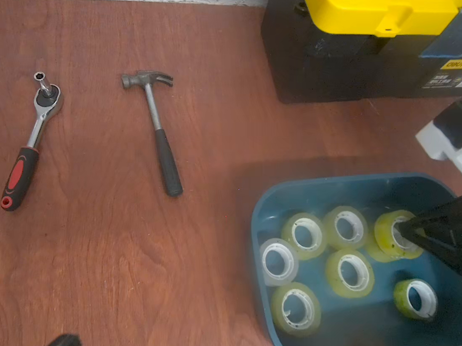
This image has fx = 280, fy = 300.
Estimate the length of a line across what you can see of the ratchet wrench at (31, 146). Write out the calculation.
Actual size ≈ 14.3 cm
Edges: (15, 209), (49, 83)
Apparent size = √((49 − 15)² + (209 − 83)²) = 131 px
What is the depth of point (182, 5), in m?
0.459
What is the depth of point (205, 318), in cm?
29.4
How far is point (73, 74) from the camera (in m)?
0.380
